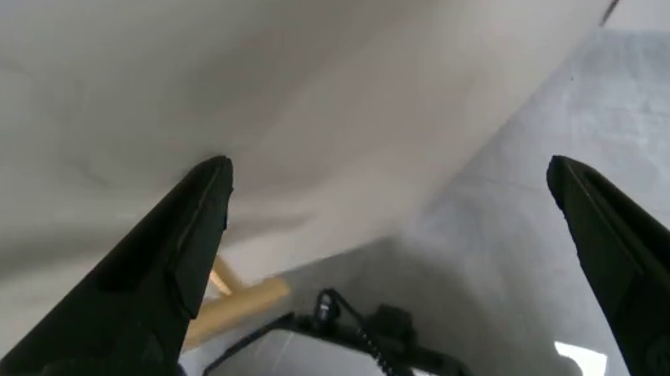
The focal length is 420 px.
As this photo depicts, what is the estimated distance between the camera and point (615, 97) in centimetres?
62.4

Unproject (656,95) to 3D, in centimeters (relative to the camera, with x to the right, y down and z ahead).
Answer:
(48.6, -13.9, 60.4)

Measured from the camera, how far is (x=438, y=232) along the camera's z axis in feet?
2.342

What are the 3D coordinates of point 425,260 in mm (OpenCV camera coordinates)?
(156, 125, 726)

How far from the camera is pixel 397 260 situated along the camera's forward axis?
2.441ft

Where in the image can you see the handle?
(241, 307)

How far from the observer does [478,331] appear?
2.286 feet

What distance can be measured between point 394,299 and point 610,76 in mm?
505

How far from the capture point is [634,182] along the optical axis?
2.013 feet

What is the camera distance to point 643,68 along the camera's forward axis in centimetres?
61.2

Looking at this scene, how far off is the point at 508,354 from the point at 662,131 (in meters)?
0.424

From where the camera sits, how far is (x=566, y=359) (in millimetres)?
656

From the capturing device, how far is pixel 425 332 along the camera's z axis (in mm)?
730

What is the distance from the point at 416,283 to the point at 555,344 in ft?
0.779

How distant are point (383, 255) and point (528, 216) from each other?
0.253m
